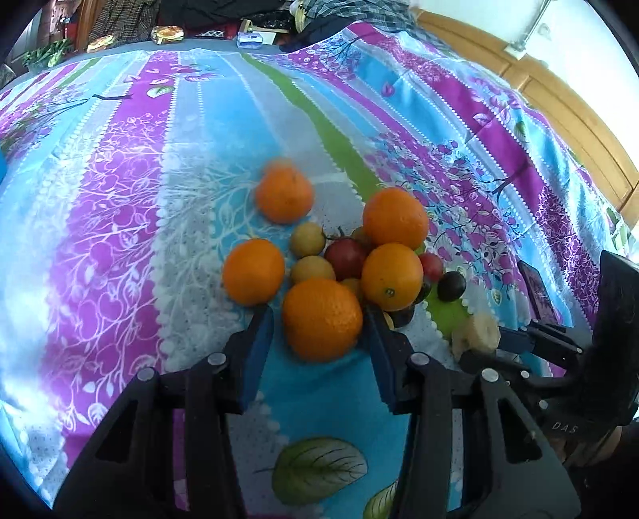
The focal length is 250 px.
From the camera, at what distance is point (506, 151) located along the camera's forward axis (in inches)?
14.29

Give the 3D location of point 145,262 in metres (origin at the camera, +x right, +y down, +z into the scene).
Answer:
(-0.096, 0.004, 0.116)

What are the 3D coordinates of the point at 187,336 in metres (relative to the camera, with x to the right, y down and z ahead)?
(-0.062, 0.040, 0.103)

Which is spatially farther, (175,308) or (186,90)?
(186,90)

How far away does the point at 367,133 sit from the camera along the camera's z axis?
33.6 centimetres

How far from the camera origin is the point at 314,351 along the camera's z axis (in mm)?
105

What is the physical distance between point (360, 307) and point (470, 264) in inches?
6.98

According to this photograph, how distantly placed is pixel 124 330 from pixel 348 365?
0.393 ft

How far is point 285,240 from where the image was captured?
16.6cm

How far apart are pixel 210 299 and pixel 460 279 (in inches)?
7.23

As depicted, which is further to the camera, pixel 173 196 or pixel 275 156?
pixel 275 156

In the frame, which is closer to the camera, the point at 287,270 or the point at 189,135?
the point at 287,270

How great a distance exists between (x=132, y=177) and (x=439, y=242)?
286 mm

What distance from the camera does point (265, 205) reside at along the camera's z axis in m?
0.165

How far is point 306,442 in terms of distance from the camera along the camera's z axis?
8.4 cm

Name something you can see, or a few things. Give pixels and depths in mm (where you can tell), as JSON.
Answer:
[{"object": "striped floral cloth", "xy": [119, 223], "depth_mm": 120}, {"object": "phone", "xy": [536, 293]}]

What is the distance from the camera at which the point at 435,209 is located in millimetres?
269

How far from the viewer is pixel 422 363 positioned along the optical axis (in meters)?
0.073
